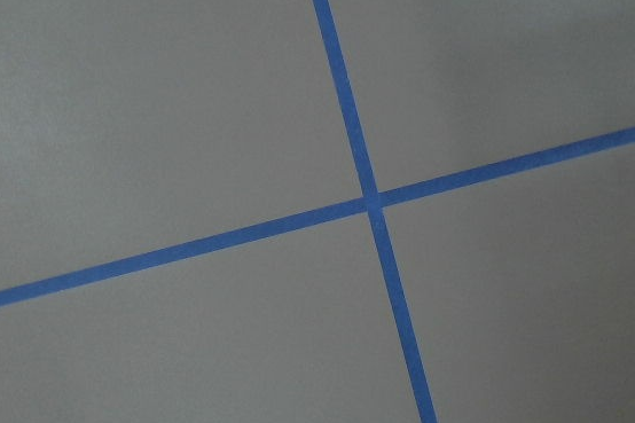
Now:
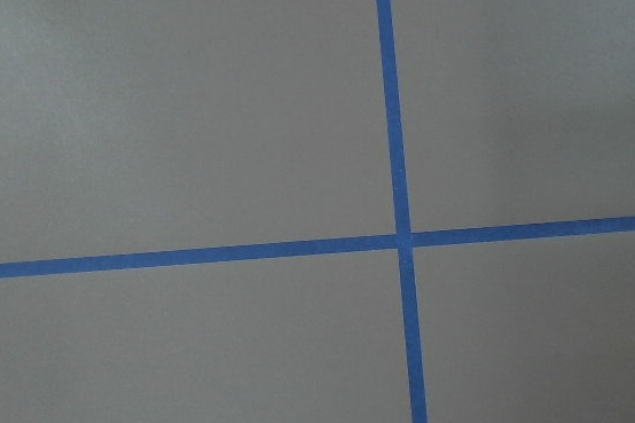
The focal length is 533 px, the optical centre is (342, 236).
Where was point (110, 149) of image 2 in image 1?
[54, 162]
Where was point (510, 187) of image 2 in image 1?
[472, 127]
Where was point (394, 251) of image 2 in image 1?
[364, 215]
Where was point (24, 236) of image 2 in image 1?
out of view
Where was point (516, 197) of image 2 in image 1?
[480, 137]
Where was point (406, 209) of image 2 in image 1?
[369, 169]
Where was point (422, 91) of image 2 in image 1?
[364, 43]
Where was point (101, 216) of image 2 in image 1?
[58, 232]
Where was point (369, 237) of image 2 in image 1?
[336, 205]
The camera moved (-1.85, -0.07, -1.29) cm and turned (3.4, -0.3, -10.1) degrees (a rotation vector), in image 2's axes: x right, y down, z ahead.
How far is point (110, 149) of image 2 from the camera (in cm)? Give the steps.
Match in image 1: (54, 162)
Lens distortion: small
Corrected for the turn = (54, 162) rotated by (-3.4, 0.3, 10.1) degrees = (75, 146)
Parallax in x = 75 - 110 = -35 px
Pixels from centre = 75 - 342 = -267 px
Depth = (focal length × move right - pixels from centre × move ahead) / parallax = (533 × (-1.85) - (-267) × (-1.29)) / (-35) = (-986.05 - 344.43) / (-35) = -1330.48 / (-35) = 38.0 cm
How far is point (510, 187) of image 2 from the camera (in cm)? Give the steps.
Match in image 1: (472, 127)
Lens distortion: small
Corrected for the turn = (472, 127) rotated by (-3.4, 0.3, 10.1) degrees = (488, 184)
Parallax in x = 488 - 510 = -22 px
Pixels from centre = 488 - 342 = 146 px
Depth = (focal length × move right - pixels from centre × move ahead) / parallax = (533 × (-1.85) - 146 × (-1.29)) / (-22) = (-986.05 - (-188.34)) / (-22) = -797.71 / (-22) = 36.3 cm
